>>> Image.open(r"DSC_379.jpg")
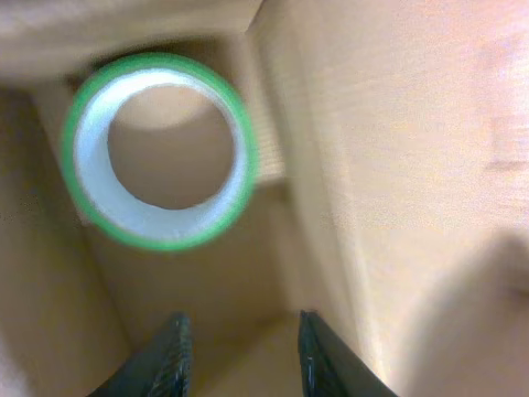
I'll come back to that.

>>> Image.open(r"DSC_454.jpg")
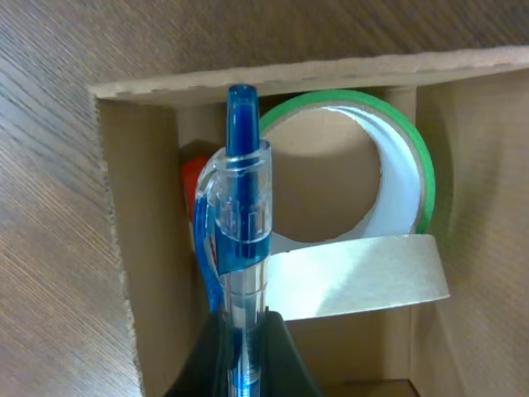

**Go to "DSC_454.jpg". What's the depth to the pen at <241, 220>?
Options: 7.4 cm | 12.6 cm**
7.4 cm

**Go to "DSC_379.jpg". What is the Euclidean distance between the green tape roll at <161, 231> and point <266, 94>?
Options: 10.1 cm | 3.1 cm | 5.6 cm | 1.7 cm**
10.1 cm

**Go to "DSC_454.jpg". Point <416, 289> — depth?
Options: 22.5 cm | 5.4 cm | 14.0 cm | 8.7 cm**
14.0 cm

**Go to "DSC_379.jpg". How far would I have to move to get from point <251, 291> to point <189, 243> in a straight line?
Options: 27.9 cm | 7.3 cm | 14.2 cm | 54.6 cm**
7.3 cm

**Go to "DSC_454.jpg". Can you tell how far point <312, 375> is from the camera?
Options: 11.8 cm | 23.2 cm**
23.2 cm

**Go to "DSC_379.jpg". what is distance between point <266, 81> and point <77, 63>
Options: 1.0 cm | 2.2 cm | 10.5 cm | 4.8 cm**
10.5 cm

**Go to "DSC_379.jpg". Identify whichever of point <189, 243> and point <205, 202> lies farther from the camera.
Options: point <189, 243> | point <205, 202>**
point <205, 202>

